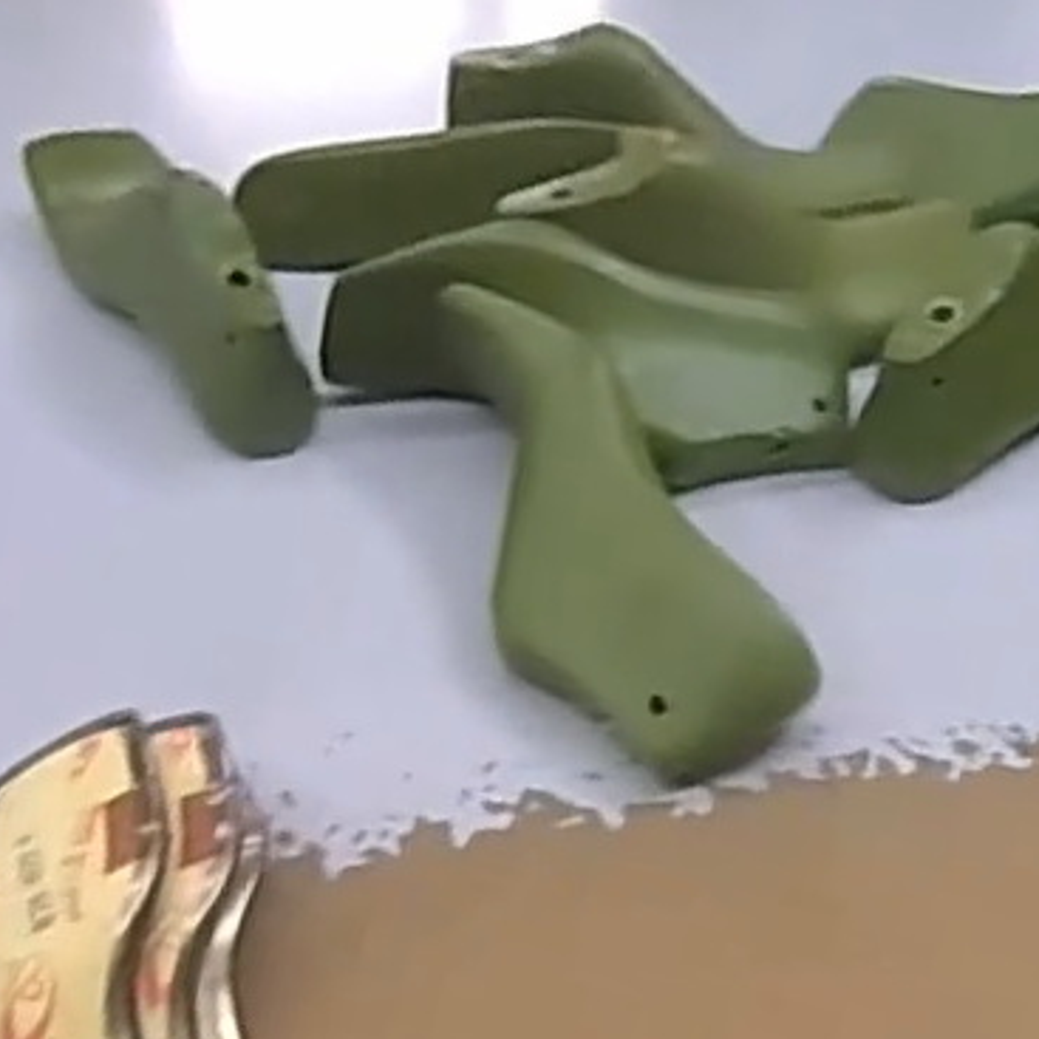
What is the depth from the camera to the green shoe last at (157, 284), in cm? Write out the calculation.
Edges: (32, 139), (308, 440)
Actual span parallel to the image plane ≈ 18.5 cm
Apparent span = sqrt((308 - 32)^2 + (440 - 139)^2) = 408 px
Focal length ≈ 1580 px
Depth = focal length * actual span / apparent span = 1580 * 18.5 / 408 = 71.6 cm
